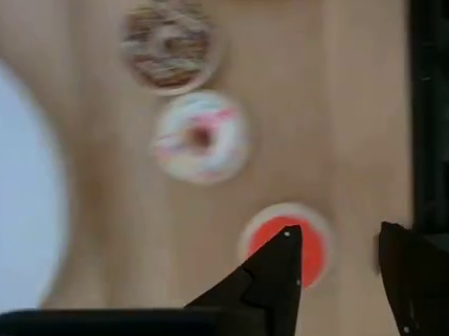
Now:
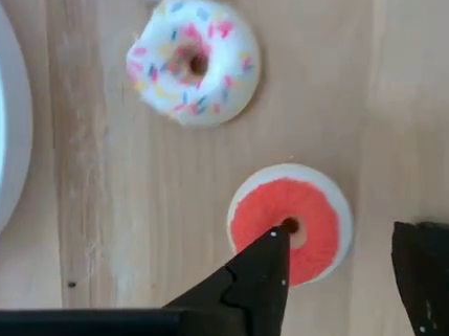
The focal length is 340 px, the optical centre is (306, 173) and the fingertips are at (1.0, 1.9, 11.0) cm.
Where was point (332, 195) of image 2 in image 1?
[316, 222]
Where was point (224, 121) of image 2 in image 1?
[230, 177]
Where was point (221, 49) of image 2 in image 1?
[224, 130]
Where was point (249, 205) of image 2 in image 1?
[258, 238]
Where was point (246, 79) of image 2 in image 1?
[244, 147]
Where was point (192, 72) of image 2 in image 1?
[203, 148]
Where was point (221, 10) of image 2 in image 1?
[220, 102]
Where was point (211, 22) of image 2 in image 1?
[215, 112]
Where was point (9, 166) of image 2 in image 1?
[68, 226]
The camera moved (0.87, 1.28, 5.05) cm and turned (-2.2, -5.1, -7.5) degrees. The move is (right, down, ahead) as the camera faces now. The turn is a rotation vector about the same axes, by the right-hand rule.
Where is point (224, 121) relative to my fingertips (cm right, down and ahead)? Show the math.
In image 1: (230, 177)
Lens distortion: small
Without the rotation = (230, 177) rotated by (2.2, 5.1, 7.5) degrees = (262, 156)
Shift in x = 262 - 224 = 38 px
Pixels from centre = 262 - 306 = -44 px
Depth = (focal length * move right - pixels from centre * move ahead) / shift = (340 * 0.87 - (-44) * 5.05) / 38 = (295.8 - (-222.2)) / 38 = 518 / 38 = 13.6 cm
Right of the camera = (x - centre x) * depth / focal length = (224 - 306) * 13.6 / 340 = -3.3 cm
Down from the camera = (y - centre y) * depth / focal length = (121 - 173) * 13.6 / 340 = -2.1 cm
From the fingertips = (right, down, depth) - fingertips = (-3.3, -2.1, 13.6) - (1.0, 1.9, 11.0) = (-4.3, -4.0, 2.6) cm
Between the fingers? no
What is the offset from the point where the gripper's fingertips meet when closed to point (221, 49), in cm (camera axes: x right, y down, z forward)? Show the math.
In image 1: (224, 130)
Lens distortion: small
Without the rotation = (224, 130) rotated by (2.2, 5.1, 7.5) degrees = (262, 109)
Shift in y = 109 - 49 = 60 px
Pixels from centre = 109 - 173 = -64 px
Depth = (focal length * move down - pixels from centre * move ahead) / shift = (340 * 1.28 - (-64) * 5.05) / 60 = (435.2 - (-323.2)) / 60 = 758.4 / 60 = 12.6 cm
Right of the camera = (x - centre x) * depth / focal length = (221 - 306) * 12.6 / 340 = -3.1 cm
Down from the camera = (y - centre y) * depth / focal length = (49 - 173) * 12.6 / 340 = -4.6 cm
From the fingertips = (right, down, depth) - fingertips = (-3.1, -4.6, 12.6) - (1.0, 1.9, 11.0) = (-4.1, -6.5, 1.6) cm
Between the fingers? no
